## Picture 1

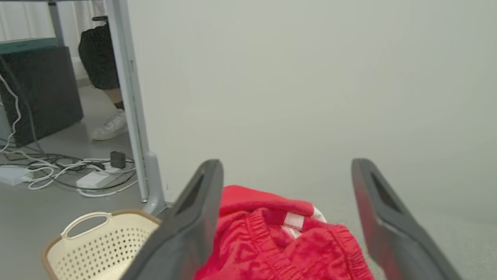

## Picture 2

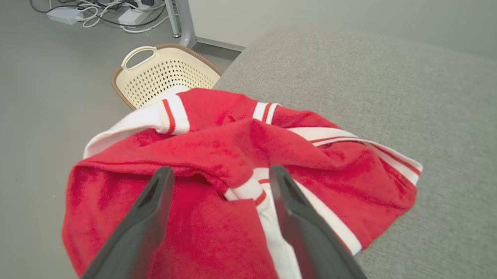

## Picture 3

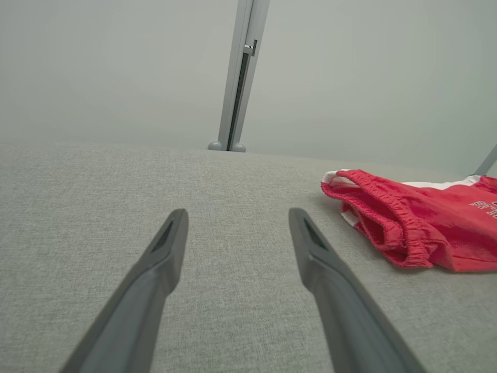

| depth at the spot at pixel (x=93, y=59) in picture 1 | 64.0 inches |
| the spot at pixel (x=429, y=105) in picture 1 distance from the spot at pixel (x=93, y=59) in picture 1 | 59.3 inches |
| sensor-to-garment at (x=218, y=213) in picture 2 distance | 4.2 inches |
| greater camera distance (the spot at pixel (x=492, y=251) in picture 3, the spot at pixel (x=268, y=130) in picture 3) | the spot at pixel (x=268, y=130) in picture 3 |
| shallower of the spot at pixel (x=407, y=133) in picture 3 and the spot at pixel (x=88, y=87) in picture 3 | the spot at pixel (x=88, y=87) in picture 3 |
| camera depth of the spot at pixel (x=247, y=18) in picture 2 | 29.6 inches |
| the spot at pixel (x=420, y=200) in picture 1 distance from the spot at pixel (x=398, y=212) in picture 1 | 29.2 inches |
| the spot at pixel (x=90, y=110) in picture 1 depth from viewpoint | 96.3 inches |
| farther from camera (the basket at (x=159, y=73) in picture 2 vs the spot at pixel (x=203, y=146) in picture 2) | the basket at (x=159, y=73) in picture 2 |
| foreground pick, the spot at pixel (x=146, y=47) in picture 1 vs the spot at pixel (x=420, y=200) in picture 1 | the spot at pixel (x=420, y=200) in picture 1 |
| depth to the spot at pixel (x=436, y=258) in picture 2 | 6.3 inches |
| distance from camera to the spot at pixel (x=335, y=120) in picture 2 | 9.5 inches |
